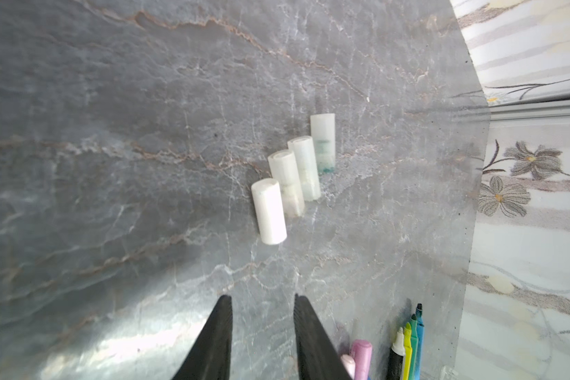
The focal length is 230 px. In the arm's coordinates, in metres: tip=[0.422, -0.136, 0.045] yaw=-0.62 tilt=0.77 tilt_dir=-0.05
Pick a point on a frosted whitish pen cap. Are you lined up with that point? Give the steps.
Frosted whitish pen cap: pixel (265, 190)
Going straight down, the gripper lands at: (219, 275)
Gap right in the image ~ 0.020 m
Gap up in the image ~ 0.041 m
Image right, in the arm's axes = (cos(yaw), sin(yaw)) = (cos(-0.62), sin(-0.62)) = (0.814, -0.581)
Image up, in the arm's axes = (-sin(yaw), cos(yaw)) = (0.581, 0.814)
Move = gap right * image right + gap up * image up = 0.020 * (0.814, -0.581) + 0.041 * (0.581, 0.814) = (0.040, 0.022) m
Goal = tip + move = (0.422, -0.136) + (0.040, 0.022) = (0.462, -0.114) m
Distance to move = sqrt(0.040**2 + 0.022**2) = 0.046 m
Lined up (within 0.02 m)? 0.046 >= 0.02, so no
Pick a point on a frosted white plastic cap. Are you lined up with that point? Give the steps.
Frosted white plastic cap: pixel (302, 145)
Going straight down, the gripper lands at: (219, 275)
Gap right in the image ~ 0.048 m
Gap up in the image ~ 0.063 m
Image right, in the arm's axes = (cos(yaw), sin(yaw)) = (cos(-0.62), sin(-0.62)) = (0.814, -0.581)
Image up, in the arm's axes = (-sin(yaw), cos(yaw)) = (0.581, 0.814)
Move = gap right * image right + gap up * image up = 0.048 * (0.814, -0.581) + 0.063 * (0.581, 0.814) = (0.076, 0.023) m
Goal = tip + move = (0.422, -0.136) + (0.076, 0.023) = (0.498, -0.113) m
Distance to move = sqrt(0.076**2 + 0.023**2) = 0.079 m
Lined up (within 0.02 m)? 0.079 >= 0.02, so no
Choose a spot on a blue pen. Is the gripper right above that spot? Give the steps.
Blue pen: pixel (418, 309)
Going straight down, the gripper lands at: (219, 275)
Gap right in the image ~ 0.301 m
Gap up in the image ~ -0.139 m
Image right, in the arm's axes = (cos(yaw), sin(yaw)) = (cos(-0.62), sin(-0.62)) = (0.814, -0.581)
Image up, in the arm's axes = (-sin(yaw), cos(yaw)) = (0.581, 0.814)
Move = gap right * image right + gap up * image up = 0.301 * (0.814, -0.581) + (-0.139) * (0.581, 0.814) = (0.164, -0.288) m
Goal = tip + move = (0.422, -0.136) + (0.164, -0.288) = (0.586, -0.424) m
Distance to move = sqrt(0.164**2 + (-0.288)**2) = 0.331 m
Lined up (within 0.02 m)? 0.331 >= 0.02, so no
